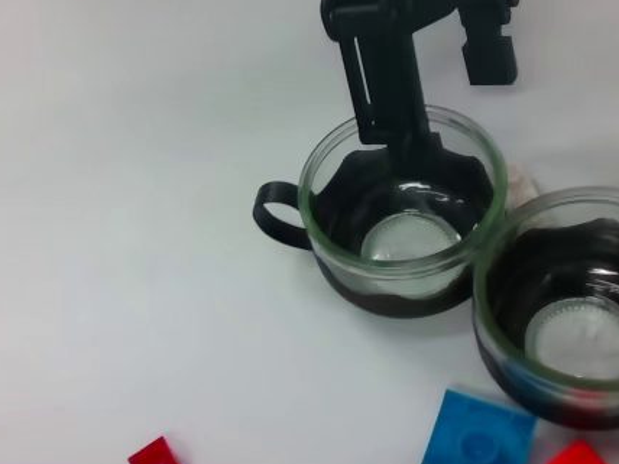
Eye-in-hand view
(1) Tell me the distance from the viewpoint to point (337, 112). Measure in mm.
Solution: 408 mm.
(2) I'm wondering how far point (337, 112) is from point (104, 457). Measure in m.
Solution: 0.185 m.
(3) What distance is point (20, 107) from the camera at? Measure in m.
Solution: 0.450 m.
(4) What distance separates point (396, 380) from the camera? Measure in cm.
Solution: 33.0 cm.
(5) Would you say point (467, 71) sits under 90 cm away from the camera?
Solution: Yes.
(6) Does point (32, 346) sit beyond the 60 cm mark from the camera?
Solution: No.
